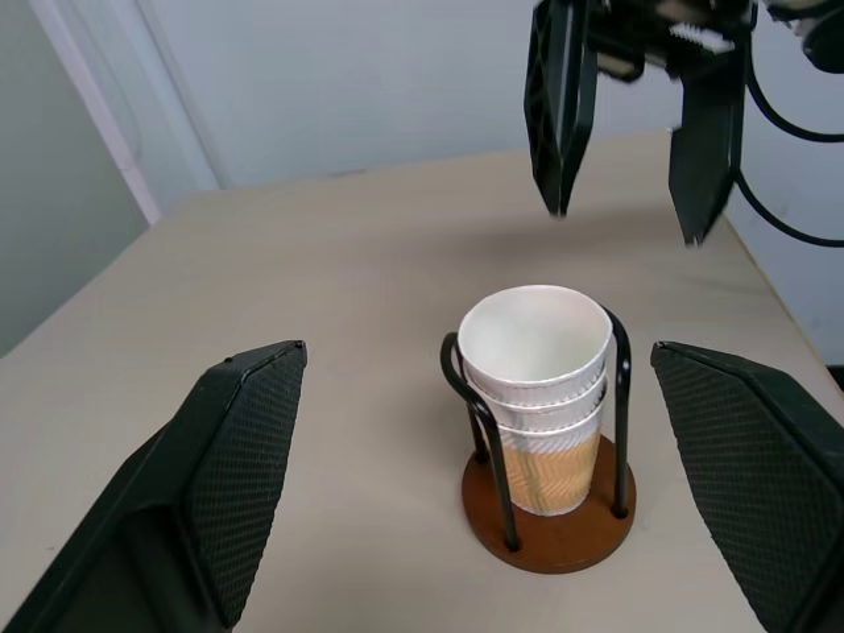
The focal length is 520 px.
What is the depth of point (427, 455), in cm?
35.2
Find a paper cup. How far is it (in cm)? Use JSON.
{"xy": [534, 342], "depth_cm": 28.0}
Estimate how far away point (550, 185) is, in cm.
16.5
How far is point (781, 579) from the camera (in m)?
0.066
